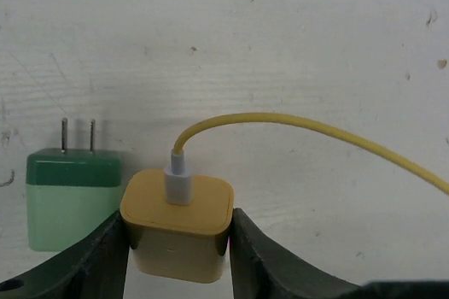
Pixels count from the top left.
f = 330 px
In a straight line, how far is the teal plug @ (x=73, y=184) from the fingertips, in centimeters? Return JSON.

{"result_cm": 4.9}

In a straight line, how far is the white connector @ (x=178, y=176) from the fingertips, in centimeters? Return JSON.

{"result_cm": 3.4}

